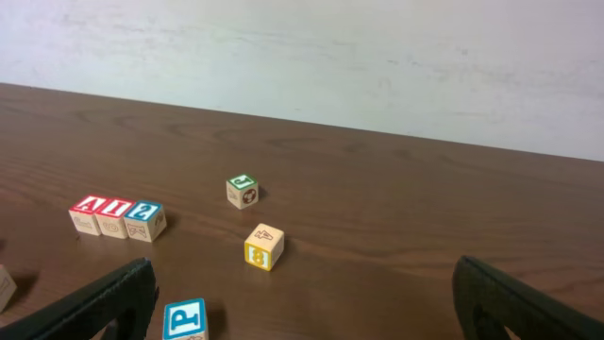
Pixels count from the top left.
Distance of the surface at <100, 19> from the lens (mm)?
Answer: Around 640 millimeters.
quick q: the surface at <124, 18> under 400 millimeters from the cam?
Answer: Nope.
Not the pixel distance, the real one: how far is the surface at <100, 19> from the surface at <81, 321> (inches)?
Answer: Around 30.2 inches.
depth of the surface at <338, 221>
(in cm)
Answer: Around 38.1 centimeters.
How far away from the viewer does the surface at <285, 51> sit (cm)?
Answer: Around 59.7 centimeters.
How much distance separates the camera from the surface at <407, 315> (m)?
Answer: Around 0.278 meters.
